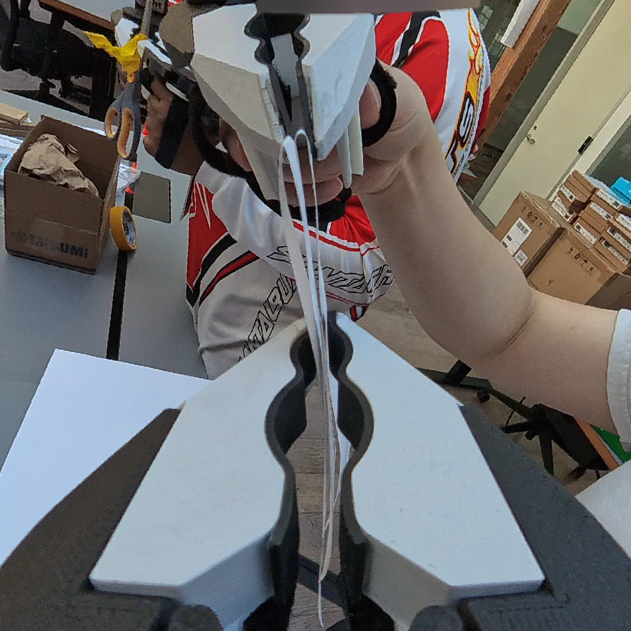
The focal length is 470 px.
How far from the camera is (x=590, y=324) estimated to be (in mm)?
393

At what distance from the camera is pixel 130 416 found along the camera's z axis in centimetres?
64.6

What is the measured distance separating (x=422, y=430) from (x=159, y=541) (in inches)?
1.94

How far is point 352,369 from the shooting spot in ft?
0.349

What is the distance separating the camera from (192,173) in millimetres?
554

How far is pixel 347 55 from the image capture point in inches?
5.93

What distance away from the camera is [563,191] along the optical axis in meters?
1.893

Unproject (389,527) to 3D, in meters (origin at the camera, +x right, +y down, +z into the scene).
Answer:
(0.011, 0.033, 0.068)

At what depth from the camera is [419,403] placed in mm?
95

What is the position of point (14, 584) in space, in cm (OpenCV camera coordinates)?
(-4.1, 3.7, 6.2)

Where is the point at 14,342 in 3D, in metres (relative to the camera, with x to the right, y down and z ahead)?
(-0.492, 0.053, 0.789)

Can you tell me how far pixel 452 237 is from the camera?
0.338 metres

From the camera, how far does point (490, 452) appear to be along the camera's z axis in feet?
0.268
